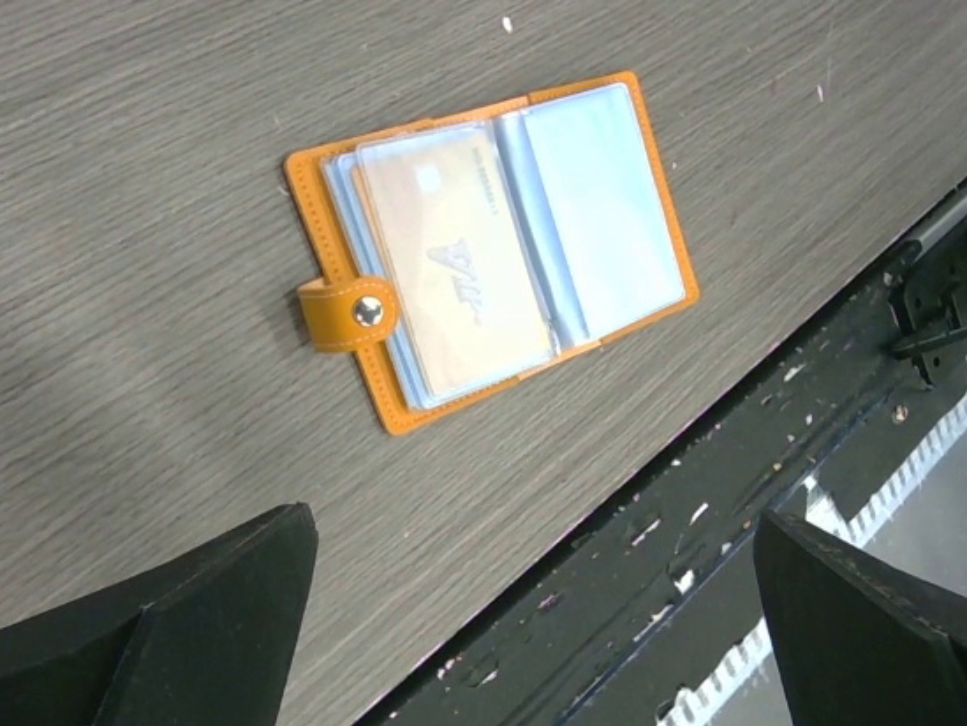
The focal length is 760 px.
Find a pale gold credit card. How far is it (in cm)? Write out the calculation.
Pixel: (428, 180)
Edges: (418, 138), (489, 381)
Span in the image = sqrt((489 - 418)^2 + (381 - 138)^2) = 253 px
Physical span ≈ 9.1 cm
Distance = focal length * physical span / span in the image = 760 * 9.1 / 253 = 27.3 cm
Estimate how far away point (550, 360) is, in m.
0.31
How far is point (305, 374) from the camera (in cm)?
26.6
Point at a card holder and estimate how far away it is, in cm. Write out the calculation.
Pixel: (492, 224)
Edges: (447, 118), (523, 378)
Span in the image = sqrt((523 - 447)^2 + (378 - 118)^2) = 271 px
Physical span ≈ 10.0 cm
Distance = focal length * physical span / span in the image = 760 * 10.0 / 271 = 28.0 cm
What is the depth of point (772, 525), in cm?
13.8
